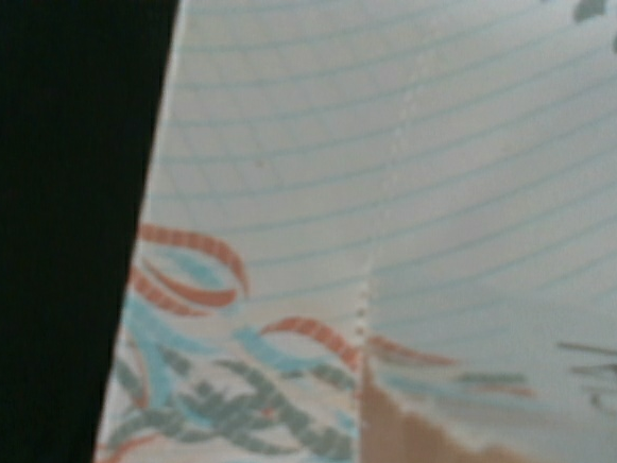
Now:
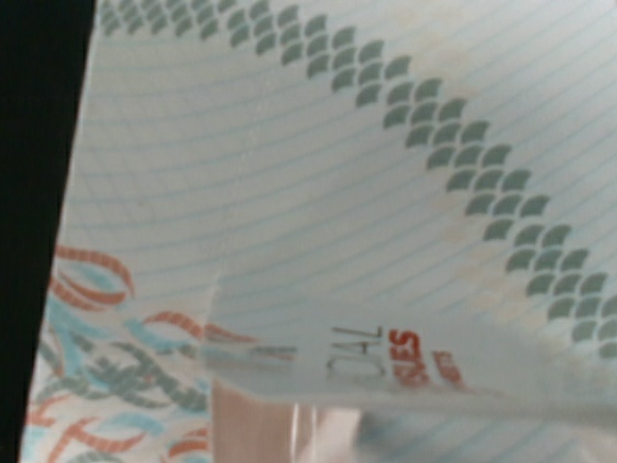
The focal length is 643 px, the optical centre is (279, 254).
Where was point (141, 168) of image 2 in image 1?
[261, 113]
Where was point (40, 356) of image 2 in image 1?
[116, 380]
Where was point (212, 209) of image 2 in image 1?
[362, 171]
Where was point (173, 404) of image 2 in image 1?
[304, 449]
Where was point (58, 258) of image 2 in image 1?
[143, 242]
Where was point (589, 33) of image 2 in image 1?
out of view
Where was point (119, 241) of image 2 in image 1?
[228, 217]
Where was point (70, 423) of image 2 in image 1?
out of view
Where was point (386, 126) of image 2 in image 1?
[616, 49]
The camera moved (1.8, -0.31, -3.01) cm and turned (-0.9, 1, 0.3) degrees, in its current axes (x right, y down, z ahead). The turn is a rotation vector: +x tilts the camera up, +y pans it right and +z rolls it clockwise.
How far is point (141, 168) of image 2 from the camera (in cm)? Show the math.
In image 1: (261, 113)
Lens distortion: small
With the camera's turn undone = (261, 113) rotated by (0.9, -1, -0.3) degrees = (249, 102)
Parallax in x = 249 − 141 = 108 px
Pixels from centre = 249 − 279 = -30 px
Depth = (focal length × move right − pixels from centre × move ahead) / parallax = (643 × 1.8 − (-30) × (-3.01)) / 108 = (1157.4 − 90.3) / 108 = 1067.1 / 108 = 9.9 cm
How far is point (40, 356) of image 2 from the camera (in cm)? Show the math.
In image 1: (116, 380)
Lens distortion: small
With the camera's turn undone = (116, 380) rotated by (0.9, -1, -0.3) degrees = (105, 371)
Parallax in x = 105 − 40 = 65 px
Pixels from centre = 105 − 279 = -174 px
Depth = (focal length × move right − pixels from centre × move ahead) / parallax = (643 × 1.8 − (-174) × (-3.01)) / 65 = (1157.4 − 523.74) / 65 = 633.66 / 65 = 9.7 cm
